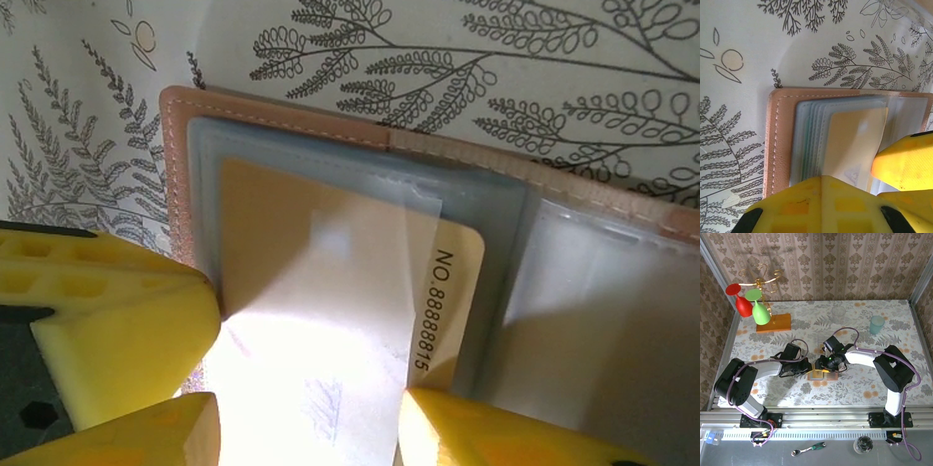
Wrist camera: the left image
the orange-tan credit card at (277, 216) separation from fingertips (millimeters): 39
